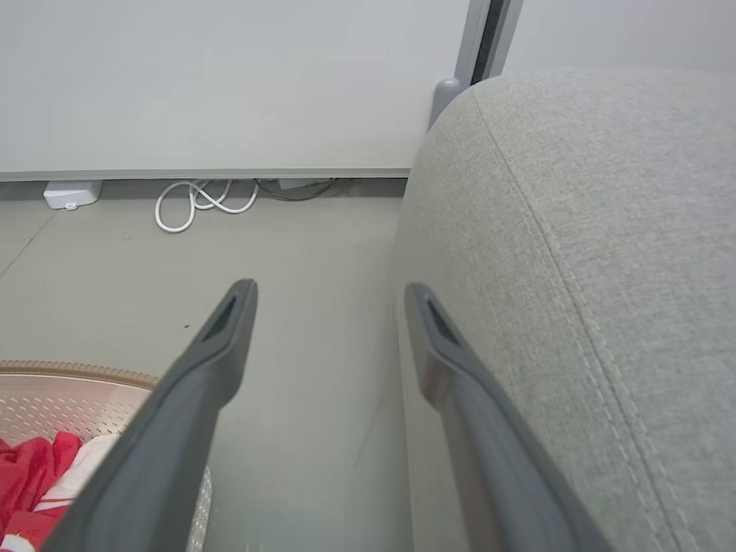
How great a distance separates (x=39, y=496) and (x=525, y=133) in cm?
50.8

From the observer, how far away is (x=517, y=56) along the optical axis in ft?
1.887

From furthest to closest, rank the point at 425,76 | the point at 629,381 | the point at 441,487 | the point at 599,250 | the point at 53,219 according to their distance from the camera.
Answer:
the point at 53,219, the point at 425,76, the point at 441,487, the point at 599,250, the point at 629,381

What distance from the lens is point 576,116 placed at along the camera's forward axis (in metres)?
0.252

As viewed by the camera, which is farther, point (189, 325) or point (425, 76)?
point (425, 76)

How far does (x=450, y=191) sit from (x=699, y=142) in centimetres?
14.2

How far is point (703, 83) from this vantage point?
0.292 m

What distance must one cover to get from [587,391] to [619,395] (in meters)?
0.010

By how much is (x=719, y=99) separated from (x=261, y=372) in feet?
1.683

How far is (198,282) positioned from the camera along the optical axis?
0.586 m

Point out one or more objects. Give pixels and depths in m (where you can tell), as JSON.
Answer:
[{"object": "pale wall", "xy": [152, 77], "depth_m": 0.541}, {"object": "looped white cable", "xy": [203, 203]}]

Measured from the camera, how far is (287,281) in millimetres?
601

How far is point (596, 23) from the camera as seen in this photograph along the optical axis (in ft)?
1.789

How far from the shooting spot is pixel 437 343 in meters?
0.082

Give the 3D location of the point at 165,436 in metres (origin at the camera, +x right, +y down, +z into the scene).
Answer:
(-0.035, 0.028, 0.061)

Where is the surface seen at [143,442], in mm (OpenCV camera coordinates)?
(-37, 28, 58)

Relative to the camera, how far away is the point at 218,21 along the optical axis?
497 millimetres

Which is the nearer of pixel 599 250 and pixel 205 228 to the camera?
pixel 599 250
